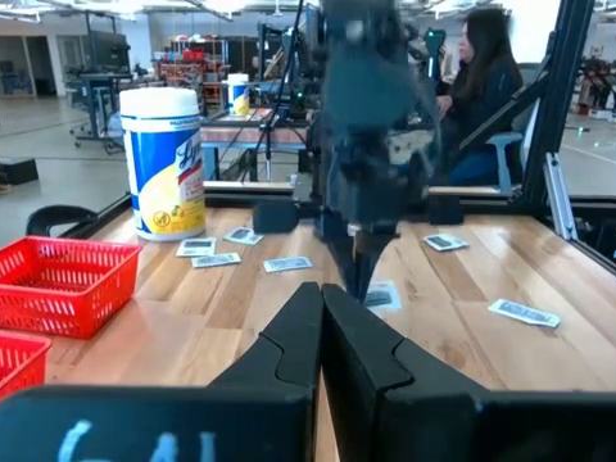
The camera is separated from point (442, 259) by 0.569 m.
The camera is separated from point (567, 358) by 0.383 m.
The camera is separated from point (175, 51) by 4.403 m.
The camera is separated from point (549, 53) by 0.672 m.
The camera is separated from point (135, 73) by 4.508 m.
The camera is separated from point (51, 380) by 0.335 m.
